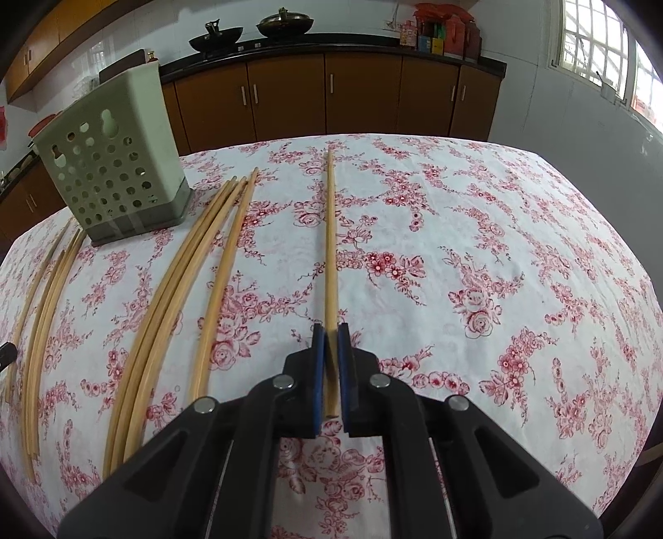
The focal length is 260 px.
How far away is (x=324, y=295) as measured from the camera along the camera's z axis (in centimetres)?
14.7

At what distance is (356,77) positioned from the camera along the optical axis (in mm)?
1016

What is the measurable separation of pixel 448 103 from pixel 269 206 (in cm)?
154.7

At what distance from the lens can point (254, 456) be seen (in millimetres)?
43

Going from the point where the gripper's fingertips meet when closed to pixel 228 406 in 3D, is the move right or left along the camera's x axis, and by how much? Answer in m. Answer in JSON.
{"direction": "left", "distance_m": 0.032}

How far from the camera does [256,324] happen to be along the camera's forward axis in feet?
0.44

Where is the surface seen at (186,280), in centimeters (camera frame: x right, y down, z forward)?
(-9.5, 0.7, 15.0)

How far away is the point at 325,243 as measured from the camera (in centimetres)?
17.6

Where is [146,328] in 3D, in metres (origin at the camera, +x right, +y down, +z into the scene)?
(-0.115, 0.036, 0.125)

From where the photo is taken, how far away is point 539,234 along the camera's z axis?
189 mm

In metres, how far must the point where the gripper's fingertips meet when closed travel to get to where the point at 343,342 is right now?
0.03

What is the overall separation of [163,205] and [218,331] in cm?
12.9

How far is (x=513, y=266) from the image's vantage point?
16.1cm

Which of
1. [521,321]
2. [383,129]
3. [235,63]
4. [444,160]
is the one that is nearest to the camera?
[521,321]

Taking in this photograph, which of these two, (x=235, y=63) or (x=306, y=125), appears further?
(x=306, y=125)

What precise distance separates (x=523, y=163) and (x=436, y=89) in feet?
3.90

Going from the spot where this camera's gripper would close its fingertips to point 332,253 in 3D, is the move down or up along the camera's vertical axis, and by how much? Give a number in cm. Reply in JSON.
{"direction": "up", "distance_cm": 4.7}

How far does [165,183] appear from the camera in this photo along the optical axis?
16.7 centimetres

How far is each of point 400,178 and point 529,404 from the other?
0.22 metres

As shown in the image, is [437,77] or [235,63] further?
[437,77]

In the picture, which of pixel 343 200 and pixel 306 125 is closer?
pixel 343 200

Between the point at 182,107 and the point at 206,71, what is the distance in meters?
0.22

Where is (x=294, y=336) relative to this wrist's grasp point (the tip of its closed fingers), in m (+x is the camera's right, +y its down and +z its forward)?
(-0.020, -0.002, 0.002)

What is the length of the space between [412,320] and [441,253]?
6.2cm

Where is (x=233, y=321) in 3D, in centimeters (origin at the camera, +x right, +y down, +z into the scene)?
(-5.5, 2.9, 13.5)

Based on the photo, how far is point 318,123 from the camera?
119.0 centimetres

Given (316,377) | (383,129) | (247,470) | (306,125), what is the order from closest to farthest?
(247,470) < (316,377) < (306,125) < (383,129)
